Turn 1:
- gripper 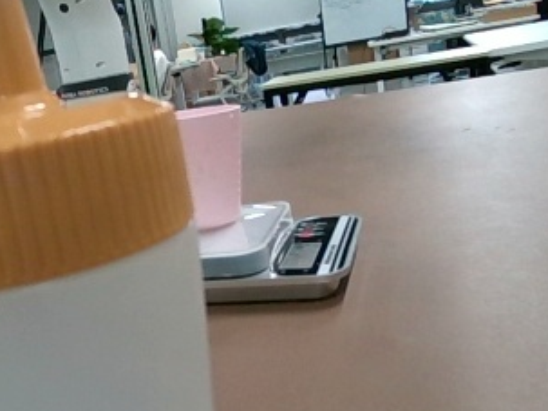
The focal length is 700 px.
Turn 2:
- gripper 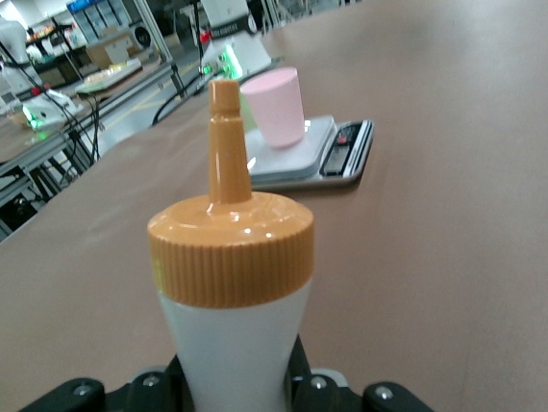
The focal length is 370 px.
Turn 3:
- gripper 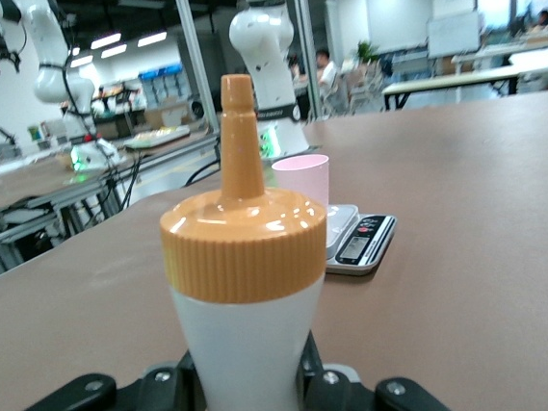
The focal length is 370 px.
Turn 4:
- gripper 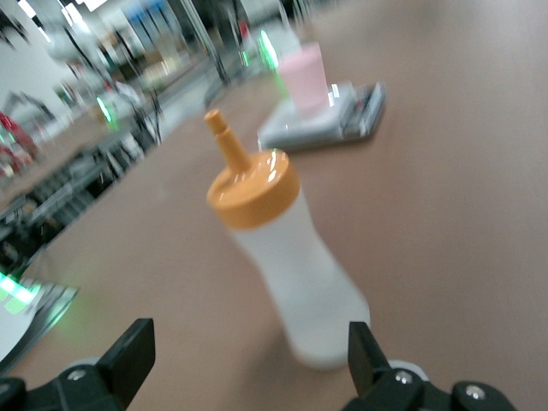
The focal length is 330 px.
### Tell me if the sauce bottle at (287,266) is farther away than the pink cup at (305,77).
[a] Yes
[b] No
b

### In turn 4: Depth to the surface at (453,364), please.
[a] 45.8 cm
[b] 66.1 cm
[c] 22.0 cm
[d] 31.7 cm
c

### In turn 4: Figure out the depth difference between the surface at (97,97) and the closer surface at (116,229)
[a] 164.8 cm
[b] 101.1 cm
b

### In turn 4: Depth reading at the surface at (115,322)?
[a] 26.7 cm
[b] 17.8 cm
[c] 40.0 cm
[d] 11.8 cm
c

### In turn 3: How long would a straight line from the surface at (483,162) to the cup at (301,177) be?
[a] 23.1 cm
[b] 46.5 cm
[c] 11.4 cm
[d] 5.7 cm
b

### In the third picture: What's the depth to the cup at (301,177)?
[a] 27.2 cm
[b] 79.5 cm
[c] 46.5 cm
c

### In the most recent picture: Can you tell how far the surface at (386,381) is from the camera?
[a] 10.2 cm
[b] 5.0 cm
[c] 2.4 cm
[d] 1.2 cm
a

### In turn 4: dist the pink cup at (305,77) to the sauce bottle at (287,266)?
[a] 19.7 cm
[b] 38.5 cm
b

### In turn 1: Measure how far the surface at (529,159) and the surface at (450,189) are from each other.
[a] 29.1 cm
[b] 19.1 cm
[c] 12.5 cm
c

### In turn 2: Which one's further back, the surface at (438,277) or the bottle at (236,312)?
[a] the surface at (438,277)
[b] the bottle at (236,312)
a

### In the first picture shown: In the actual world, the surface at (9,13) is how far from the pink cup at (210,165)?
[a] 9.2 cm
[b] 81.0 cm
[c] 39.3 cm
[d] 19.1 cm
c

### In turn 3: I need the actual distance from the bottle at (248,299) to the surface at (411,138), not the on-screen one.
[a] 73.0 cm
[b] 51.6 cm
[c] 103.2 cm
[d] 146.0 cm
c

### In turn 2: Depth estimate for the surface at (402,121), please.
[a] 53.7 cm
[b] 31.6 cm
a

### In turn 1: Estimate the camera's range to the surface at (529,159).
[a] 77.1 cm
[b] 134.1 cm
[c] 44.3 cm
a

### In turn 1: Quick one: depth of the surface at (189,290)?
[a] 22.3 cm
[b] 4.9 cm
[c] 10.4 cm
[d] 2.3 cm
c

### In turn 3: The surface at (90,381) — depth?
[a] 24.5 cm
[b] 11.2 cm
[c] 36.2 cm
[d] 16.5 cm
b

